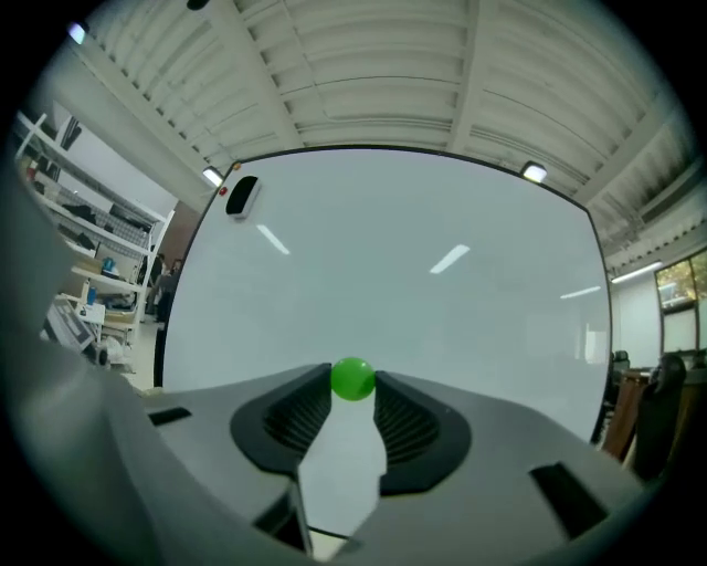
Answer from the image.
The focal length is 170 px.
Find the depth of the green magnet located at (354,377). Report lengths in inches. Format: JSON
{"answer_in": 3.9}
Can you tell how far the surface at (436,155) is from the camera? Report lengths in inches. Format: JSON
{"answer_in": 13.4}
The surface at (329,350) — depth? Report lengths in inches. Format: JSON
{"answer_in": 10.1}
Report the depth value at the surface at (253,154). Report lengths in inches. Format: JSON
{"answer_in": 63.9}
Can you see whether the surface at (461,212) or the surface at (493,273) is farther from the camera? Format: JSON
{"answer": "surface at (461,212)"}
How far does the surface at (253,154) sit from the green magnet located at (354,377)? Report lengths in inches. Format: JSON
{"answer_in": 101.4}
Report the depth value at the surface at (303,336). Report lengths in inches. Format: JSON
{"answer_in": 10.5}
